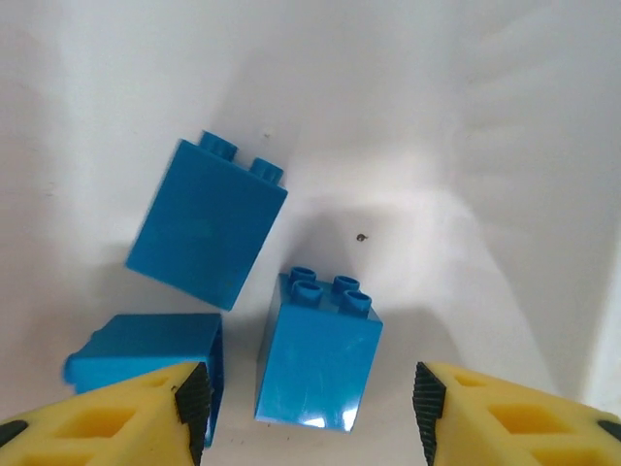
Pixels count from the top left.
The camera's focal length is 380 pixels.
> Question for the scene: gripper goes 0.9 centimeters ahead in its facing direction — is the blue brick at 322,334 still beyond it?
yes
